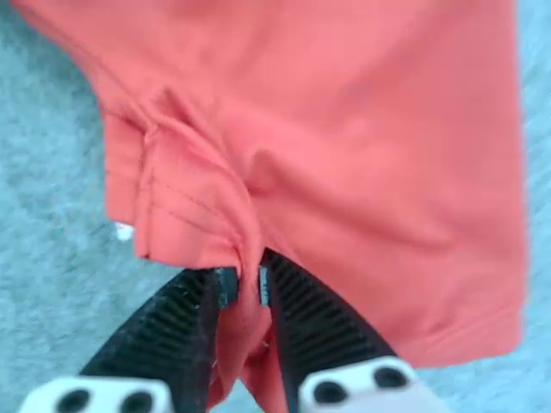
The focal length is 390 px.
So how far away from us is point (300,255) in this picture in metres? Answer in a sentence.
I'd estimate 0.161 m.
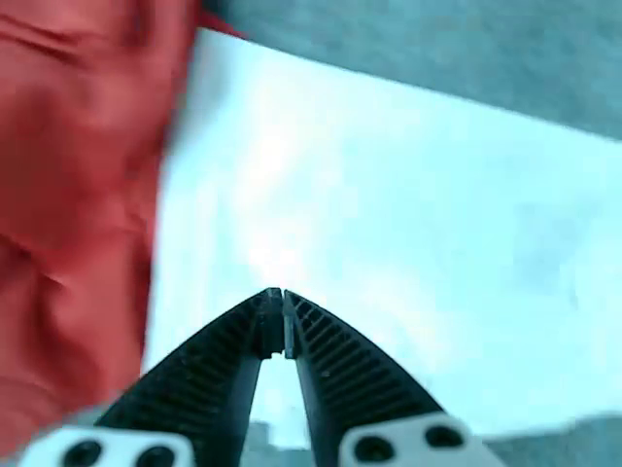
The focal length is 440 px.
So how far away from us is the white cloth seen at (389,224) in this picture in metres? Answer in a sentence.
I'd estimate 0.186 m.
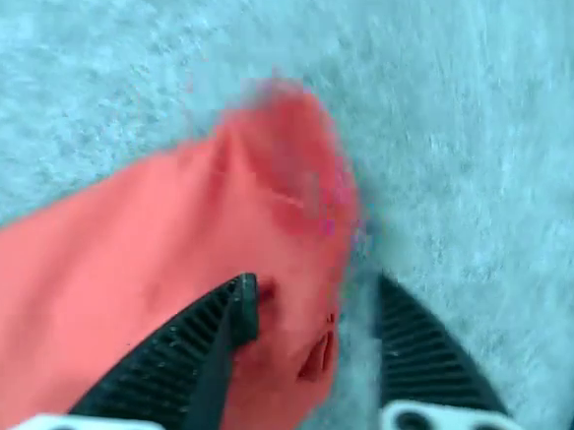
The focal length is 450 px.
So how far away from us is the crumpled red fabric shirt seen at (121,277) in this picture in metres? Answer in a sentence.
I'd estimate 0.155 m.
